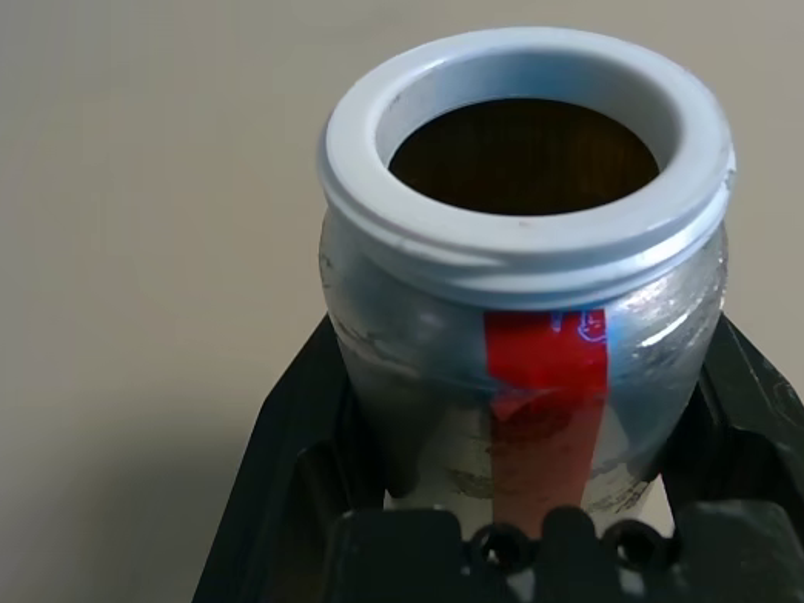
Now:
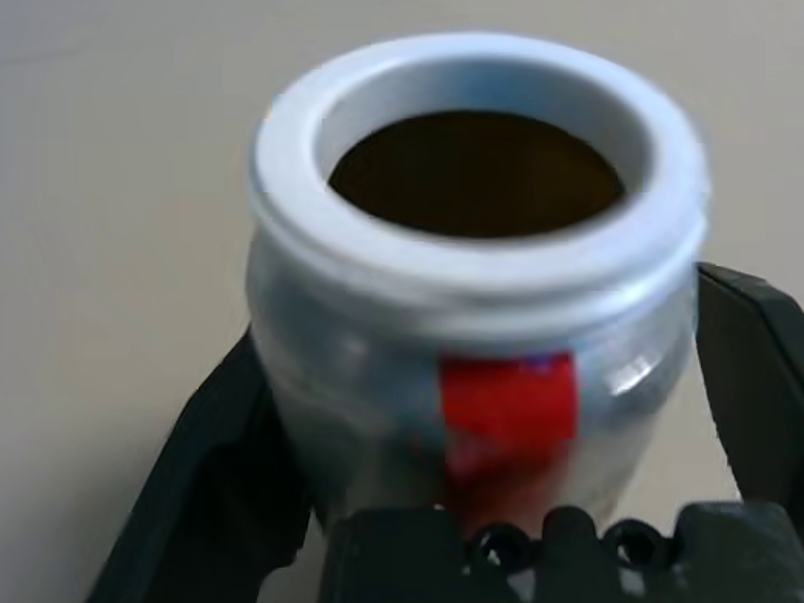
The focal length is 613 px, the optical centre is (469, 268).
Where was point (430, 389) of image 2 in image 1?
moved
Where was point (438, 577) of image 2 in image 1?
on the gripper
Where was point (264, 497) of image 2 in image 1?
on the gripper
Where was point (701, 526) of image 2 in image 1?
on the gripper
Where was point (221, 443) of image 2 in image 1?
on the gripper
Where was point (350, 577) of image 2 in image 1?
on the gripper
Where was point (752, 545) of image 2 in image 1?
on the gripper
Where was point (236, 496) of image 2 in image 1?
on the gripper
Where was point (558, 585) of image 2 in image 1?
on the gripper
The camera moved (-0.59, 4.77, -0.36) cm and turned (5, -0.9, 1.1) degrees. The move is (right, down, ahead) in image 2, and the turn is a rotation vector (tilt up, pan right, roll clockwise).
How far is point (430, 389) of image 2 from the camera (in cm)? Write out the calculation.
Match in image 1: it moved, so can't triangulate
Depth: about 6.7 cm
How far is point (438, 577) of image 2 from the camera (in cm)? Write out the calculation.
Match in image 1: it moves with the camera, so can't triangulate
Depth: about 6.1 cm
